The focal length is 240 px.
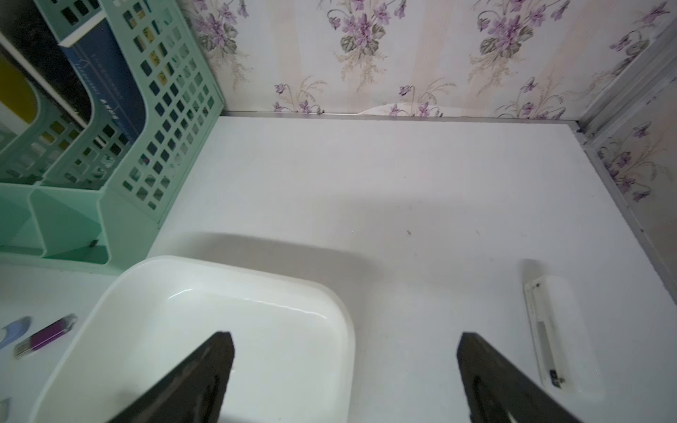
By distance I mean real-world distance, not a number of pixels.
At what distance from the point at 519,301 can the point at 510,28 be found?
0.354 meters

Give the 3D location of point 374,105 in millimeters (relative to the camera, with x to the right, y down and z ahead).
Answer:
(70, -189, 458)

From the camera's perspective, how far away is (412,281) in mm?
288

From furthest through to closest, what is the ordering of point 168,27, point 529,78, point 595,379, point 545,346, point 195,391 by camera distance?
point 529,78 > point 168,27 > point 545,346 > point 595,379 > point 195,391

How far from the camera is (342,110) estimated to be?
1.543 ft

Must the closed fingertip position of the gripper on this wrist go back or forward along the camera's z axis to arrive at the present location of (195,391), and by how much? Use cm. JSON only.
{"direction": "back", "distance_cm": 2.0}

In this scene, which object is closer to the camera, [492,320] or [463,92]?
[492,320]

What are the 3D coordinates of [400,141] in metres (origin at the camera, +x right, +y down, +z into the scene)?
(0.107, -0.111, 0.408)

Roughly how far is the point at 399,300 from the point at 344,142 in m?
0.252

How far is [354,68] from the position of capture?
40.6 centimetres

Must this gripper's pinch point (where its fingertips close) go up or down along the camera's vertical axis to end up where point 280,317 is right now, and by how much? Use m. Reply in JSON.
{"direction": "down", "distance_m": 0.062}

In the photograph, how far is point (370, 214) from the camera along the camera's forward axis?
0.337 meters

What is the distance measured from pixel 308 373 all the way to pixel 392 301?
0.115 m

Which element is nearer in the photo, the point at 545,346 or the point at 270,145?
the point at 545,346

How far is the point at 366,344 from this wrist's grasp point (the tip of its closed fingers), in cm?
18.3

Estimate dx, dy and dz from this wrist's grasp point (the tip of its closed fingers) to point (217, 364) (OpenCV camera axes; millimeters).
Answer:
(-45, 2, -9)

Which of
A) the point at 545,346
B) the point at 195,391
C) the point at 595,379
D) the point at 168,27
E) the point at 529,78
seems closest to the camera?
the point at 195,391

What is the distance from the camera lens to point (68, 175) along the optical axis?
0.307m

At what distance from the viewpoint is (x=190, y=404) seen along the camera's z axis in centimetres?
7.4

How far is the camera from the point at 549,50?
36.1 centimetres

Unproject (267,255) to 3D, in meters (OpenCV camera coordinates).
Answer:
(-0.091, 0.054, 0.307)

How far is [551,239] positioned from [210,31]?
582 millimetres

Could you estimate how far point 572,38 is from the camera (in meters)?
0.346

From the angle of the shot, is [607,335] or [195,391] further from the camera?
[607,335]

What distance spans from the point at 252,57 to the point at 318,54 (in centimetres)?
11.6

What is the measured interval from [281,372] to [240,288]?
0.094 m

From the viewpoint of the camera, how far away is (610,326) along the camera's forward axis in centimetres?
26.2
